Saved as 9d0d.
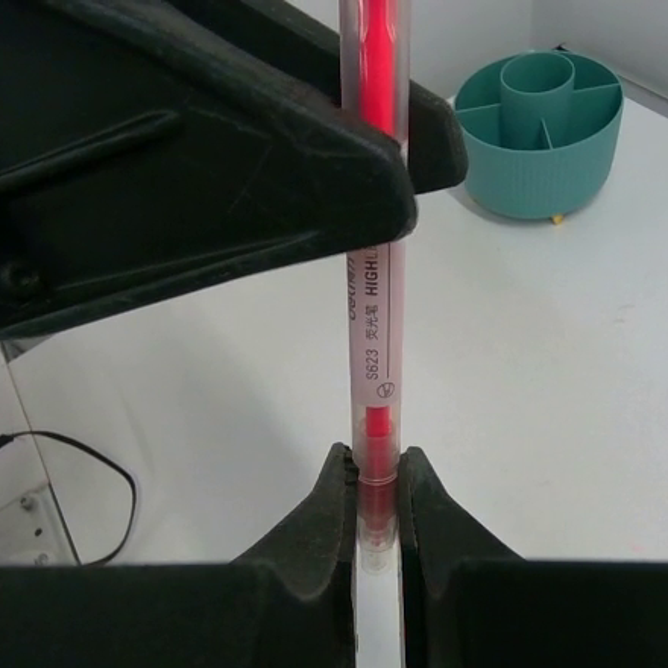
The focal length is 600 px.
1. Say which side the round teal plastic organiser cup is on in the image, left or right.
right
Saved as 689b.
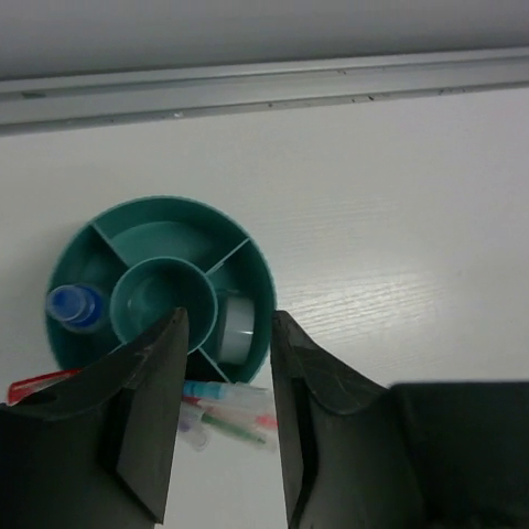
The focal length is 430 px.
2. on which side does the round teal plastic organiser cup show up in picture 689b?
left
